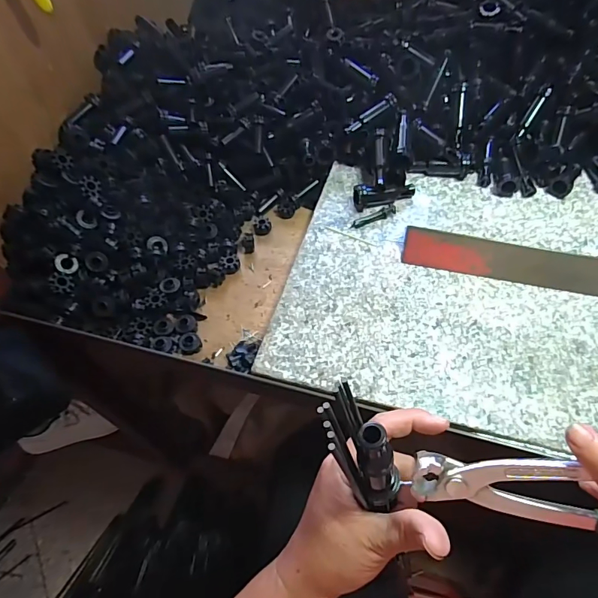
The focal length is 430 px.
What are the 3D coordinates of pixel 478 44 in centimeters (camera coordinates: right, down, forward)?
(20.9, -29.0, 50.5)

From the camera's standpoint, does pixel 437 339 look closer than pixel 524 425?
No

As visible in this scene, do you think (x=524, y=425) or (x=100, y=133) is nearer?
(x=524, y=425)

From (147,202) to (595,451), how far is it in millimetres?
418

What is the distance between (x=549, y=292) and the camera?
0.402 meters

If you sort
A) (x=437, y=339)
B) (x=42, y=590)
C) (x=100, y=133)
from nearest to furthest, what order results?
(x=437, y=339) < (x=100, y=133) < (x=42, y=590)

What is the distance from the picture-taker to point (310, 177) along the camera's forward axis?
1.669 feet

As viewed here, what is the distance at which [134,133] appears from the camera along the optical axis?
1.526 ft

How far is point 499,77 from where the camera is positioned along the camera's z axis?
0.527 meters

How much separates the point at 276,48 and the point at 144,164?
8.31 inches

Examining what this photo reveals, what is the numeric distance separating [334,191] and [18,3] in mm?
307

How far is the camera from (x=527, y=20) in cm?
49.5

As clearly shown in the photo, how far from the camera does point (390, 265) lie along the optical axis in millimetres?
428

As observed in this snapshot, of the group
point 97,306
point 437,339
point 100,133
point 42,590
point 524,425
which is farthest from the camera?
point 42,590

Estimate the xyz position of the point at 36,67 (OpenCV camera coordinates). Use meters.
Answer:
(-0.229, -0.203, 0.434)

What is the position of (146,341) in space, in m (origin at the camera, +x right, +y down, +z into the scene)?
(-0.135, 0.041, 0.407)

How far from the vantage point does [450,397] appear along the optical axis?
345mm

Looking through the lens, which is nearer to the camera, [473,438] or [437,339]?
[473,438]

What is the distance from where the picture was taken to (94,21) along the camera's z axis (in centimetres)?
49.4

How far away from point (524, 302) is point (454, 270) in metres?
0.073

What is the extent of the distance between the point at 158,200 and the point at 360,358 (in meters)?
0.252

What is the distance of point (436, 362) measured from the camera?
36.4 centimetres

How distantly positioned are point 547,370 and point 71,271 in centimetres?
44.0
